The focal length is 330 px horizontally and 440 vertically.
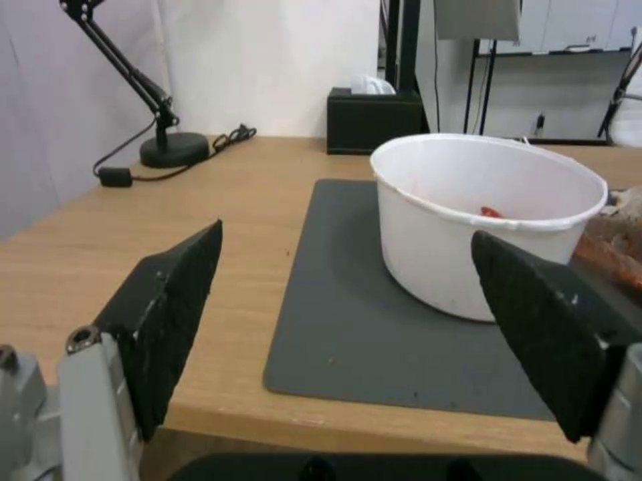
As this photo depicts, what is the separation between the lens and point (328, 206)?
51.7cm

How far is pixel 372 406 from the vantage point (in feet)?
0.820

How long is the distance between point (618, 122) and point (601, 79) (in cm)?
98.2

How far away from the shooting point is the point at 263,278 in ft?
1.241

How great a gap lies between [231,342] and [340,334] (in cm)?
10.3

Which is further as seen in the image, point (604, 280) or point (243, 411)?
point (604, 280)

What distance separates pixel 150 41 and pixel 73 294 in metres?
0.601

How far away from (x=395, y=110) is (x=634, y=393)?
0.662 m

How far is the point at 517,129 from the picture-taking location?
114.08 inches

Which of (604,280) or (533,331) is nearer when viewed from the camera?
(533,331)

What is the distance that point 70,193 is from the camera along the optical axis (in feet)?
3.073

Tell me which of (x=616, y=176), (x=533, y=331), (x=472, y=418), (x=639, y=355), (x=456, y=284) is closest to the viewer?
(x=639, y=355)

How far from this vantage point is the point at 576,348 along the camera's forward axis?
0.252 ft

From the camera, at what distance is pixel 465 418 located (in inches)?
9.46

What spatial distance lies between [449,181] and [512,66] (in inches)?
114.62

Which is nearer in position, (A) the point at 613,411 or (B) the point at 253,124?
(A) the point at 613,411

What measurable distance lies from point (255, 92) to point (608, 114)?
240.4 centimetres

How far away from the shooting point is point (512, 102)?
9.321 ft

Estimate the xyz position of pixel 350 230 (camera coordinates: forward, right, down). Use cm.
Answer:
(45.4, 4.2, -1.0)

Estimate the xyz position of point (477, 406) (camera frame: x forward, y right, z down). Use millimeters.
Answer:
(246, 120, 96)

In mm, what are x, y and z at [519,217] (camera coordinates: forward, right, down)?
(400, 247, -21)

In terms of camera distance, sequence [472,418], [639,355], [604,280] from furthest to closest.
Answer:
[604,280] > [472,418] > [639,355]

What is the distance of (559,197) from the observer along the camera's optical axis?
14.09 inches
